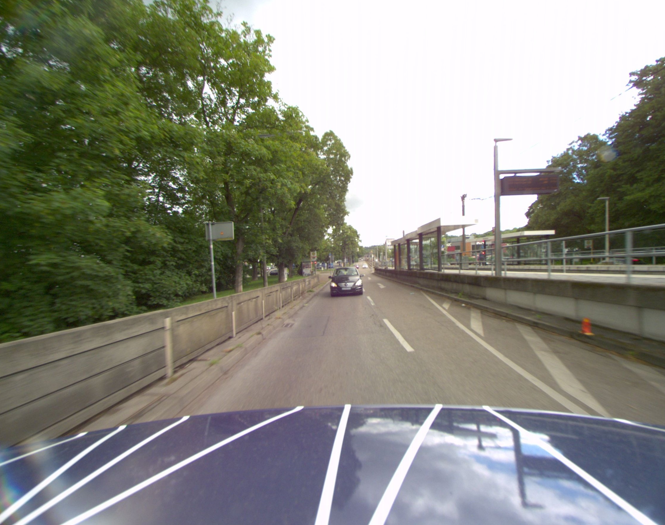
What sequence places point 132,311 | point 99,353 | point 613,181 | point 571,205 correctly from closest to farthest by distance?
point 99,353
point 132,311
point 613,181
point 571,205

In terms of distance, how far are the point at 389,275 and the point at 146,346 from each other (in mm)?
28444

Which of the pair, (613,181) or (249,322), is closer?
(249,322)

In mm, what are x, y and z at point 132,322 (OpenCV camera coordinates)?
(-5536, 1685, 7838)

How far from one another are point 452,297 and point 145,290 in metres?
11.3

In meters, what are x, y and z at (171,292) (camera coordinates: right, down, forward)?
(-5.37, 1.03, 9.42)

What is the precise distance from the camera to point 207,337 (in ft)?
16.0

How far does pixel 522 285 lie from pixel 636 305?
2.74m

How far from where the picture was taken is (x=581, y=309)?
4.96 meters

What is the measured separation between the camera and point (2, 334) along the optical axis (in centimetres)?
555

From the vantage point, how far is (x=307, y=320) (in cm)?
896

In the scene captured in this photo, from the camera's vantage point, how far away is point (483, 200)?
2270 cm

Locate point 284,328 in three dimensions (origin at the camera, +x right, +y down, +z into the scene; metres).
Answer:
(-1.37, 1.94, 7.99)

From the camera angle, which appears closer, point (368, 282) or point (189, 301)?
point (189, 301)

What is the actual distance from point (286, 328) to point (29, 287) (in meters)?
5.37

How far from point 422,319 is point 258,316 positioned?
190 inches

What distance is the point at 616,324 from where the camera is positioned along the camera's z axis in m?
4.31

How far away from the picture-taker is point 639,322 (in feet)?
12.9

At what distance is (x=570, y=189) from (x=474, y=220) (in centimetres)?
2902

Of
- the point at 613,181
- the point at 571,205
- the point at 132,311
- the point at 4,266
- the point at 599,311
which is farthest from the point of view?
the point at 571,205

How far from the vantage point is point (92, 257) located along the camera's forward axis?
6766 mm

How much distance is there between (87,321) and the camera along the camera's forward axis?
19.9 feet

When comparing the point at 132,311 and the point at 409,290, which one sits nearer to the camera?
the point at 132,311
